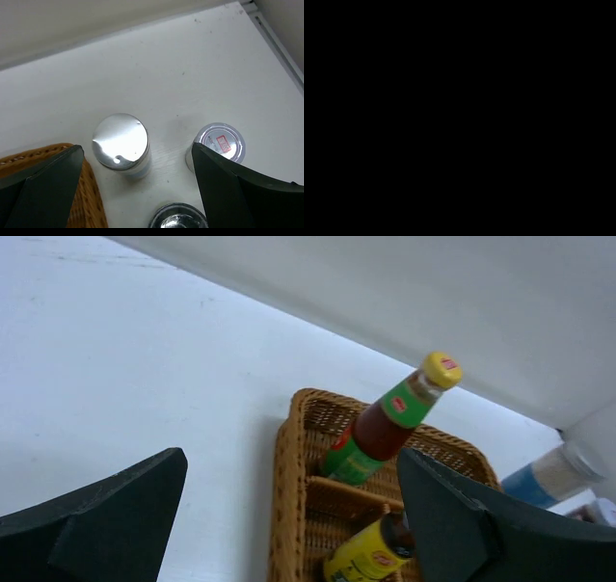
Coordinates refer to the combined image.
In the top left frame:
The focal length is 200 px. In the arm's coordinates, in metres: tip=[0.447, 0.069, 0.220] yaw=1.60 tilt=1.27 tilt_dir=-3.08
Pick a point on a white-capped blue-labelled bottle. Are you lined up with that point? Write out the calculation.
White-capped blue-labelled bottle: at (120, 141)
Going straight down, the gripper lands at: (144, 164)
Gap right in the picture ≈ -0.022 m
Gap up in the picture ≈ 0.020 m
Picture right, in the arm's axes = (cos(yaw), sin(yaw)) = (cos(1.60), sin(1.60)) = (-0.029, 1.000)
Picture up, in the arm's axes = (-sin(yaw), cos(yaw)) = (-1.000, -0.029)
Move = gap right * picture right + gap up * picture up = -0.022 * (-0.029, 1.000) + 0.020 * (-1.000, -0.029) = (-0.019, -0.023) m
Goal = tip + move = (0.447, 0.069) + (-0.019, -0.023) = (0.428, 0.046) m
Distance to move = sqrt((-0.019)^2 + (-0.023)^2) = 0.030 m
Lined up (within 0.02 m)? 0.030 >= 0.02, so no
